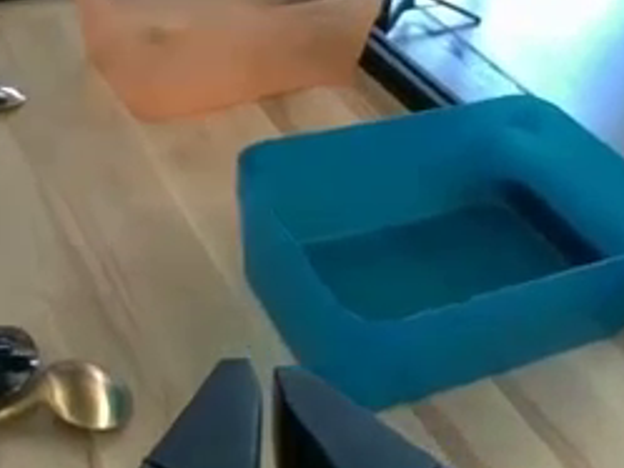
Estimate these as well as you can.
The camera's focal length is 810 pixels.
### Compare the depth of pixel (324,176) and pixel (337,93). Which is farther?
pixel (337,93)

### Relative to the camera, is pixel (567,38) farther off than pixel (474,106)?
Yes

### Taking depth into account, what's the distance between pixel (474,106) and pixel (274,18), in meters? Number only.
0.148

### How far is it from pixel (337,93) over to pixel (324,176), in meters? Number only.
0.164

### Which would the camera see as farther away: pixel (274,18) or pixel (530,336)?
pixel (274,18)

